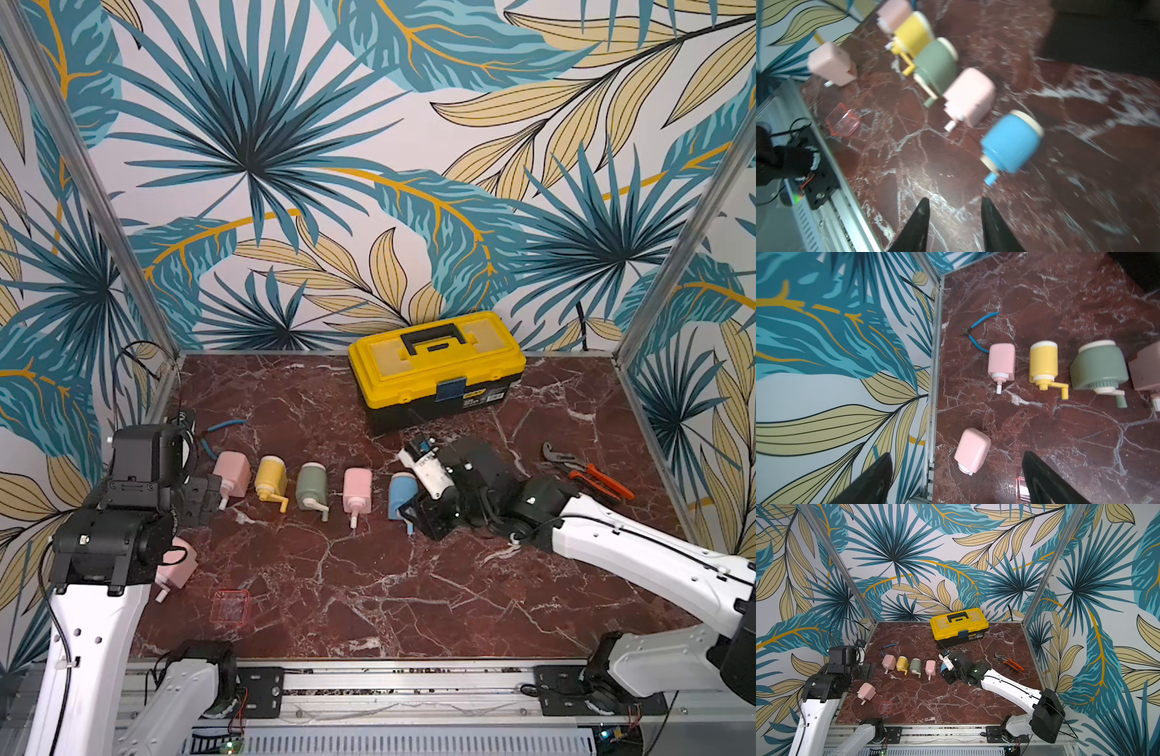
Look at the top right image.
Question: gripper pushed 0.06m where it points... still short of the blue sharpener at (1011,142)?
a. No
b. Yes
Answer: b

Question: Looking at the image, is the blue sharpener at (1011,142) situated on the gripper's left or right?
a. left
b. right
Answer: b

